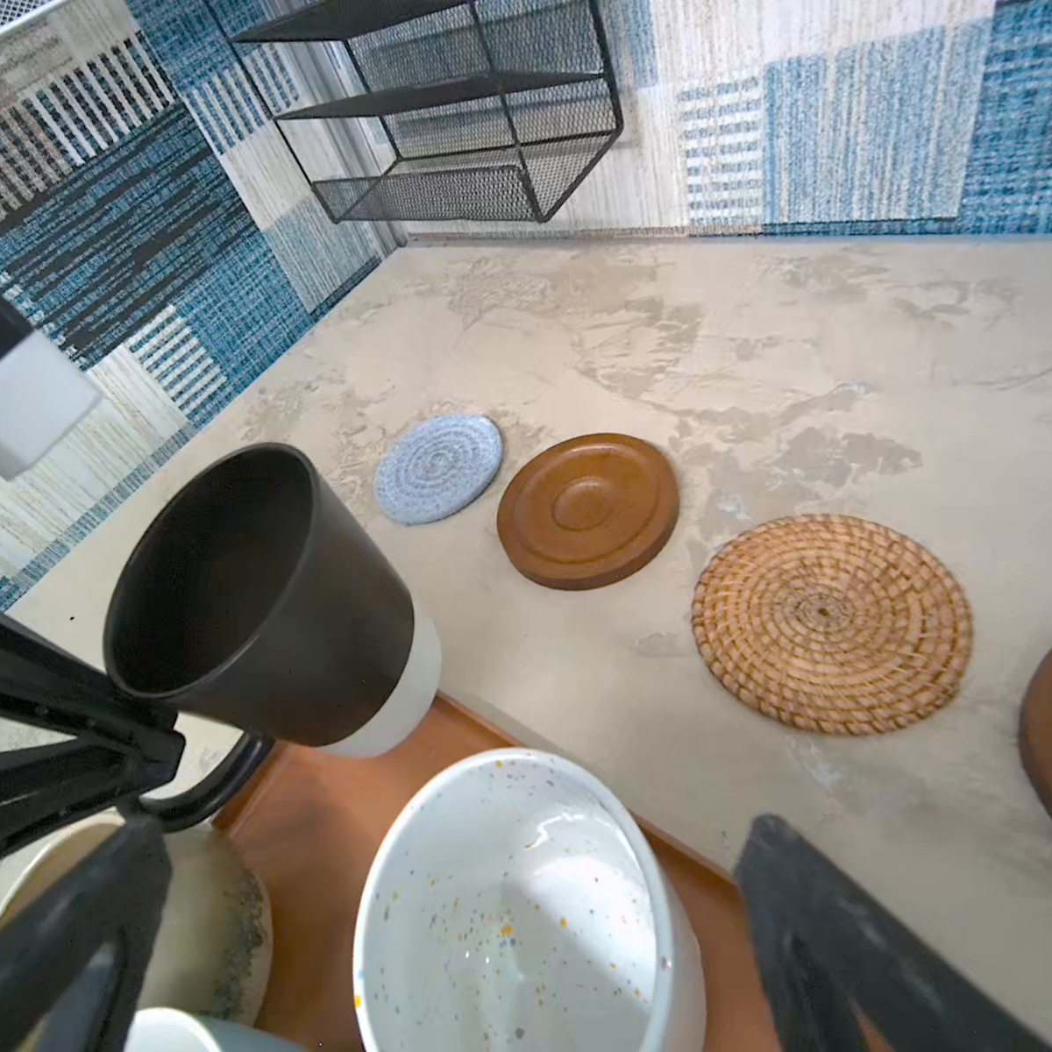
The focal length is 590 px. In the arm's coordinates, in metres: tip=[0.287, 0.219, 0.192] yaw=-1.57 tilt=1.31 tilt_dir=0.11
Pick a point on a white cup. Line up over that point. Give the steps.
White cup: pixel (515, 910)
Where the gripper would land: (639, 1035)
Offset right in the image ≈ -0.040 m
Offset up in the image ≈ 0.039 m
Image right, in the arm's axes = (cos(yaw), sin(yaw)) = (cos(-1.57), sin(-1.57)) = (0.001, -1.000)
Image up, in the arm's axes = (-sin(yaw), cos(yaw)) = (1.000, 0.001)
Move = offset right × image right + offset up × image up = -0.040 × (0.001, -1.000) + 0.039 × (1.000, 0.001) = (0.039, 0.040) m
Target = tip + move = (0.287, 0.219) + (0.039, 0.040) = (0.326, 0.259) m
Distance to move = √(0.039² + 0.040²) = 0.056 m
Lined up already (within 0.02 m)? 0.056 ≥ 0.02, so no
